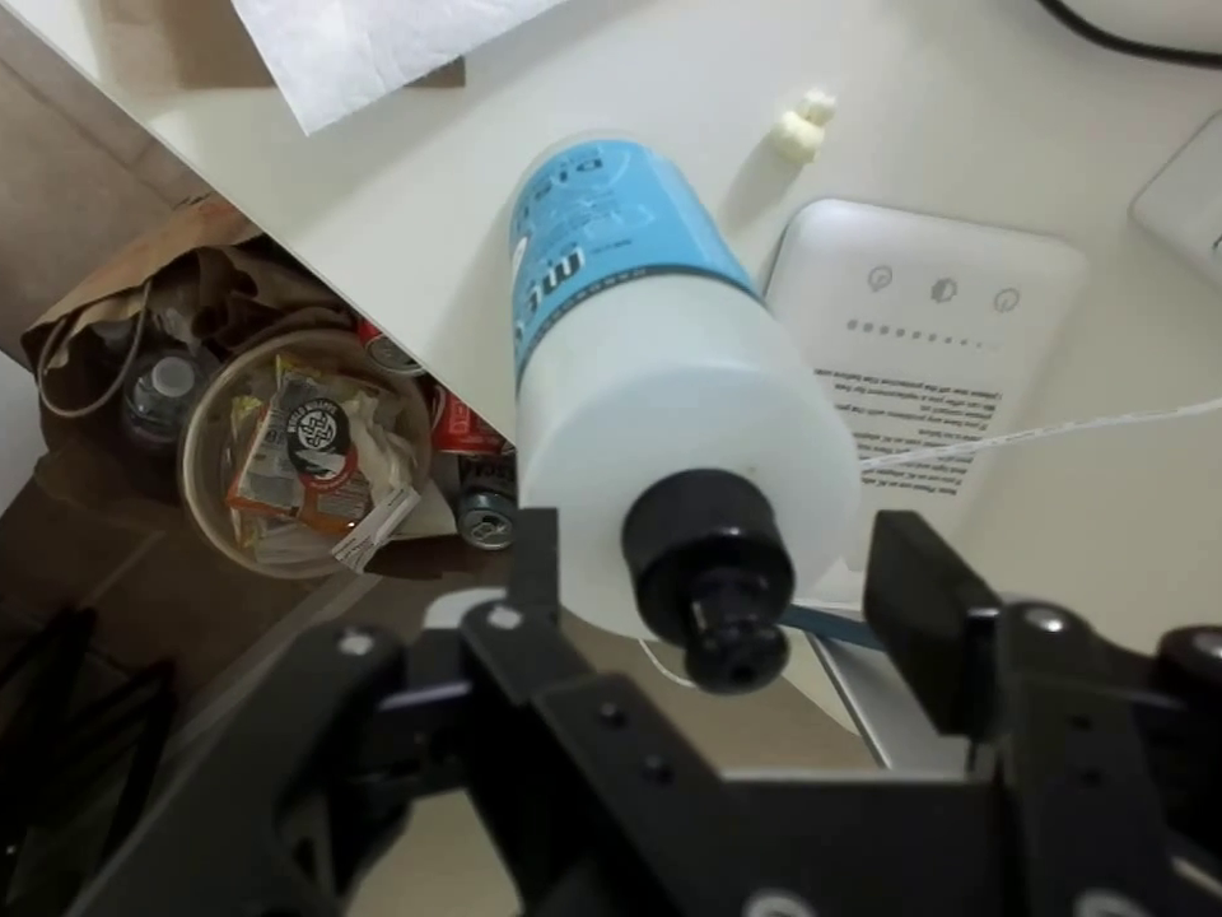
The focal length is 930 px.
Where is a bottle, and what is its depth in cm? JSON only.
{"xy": [159, 396], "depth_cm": 68.8}
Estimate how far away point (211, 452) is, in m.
0.70
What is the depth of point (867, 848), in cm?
8.7
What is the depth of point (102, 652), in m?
1.38
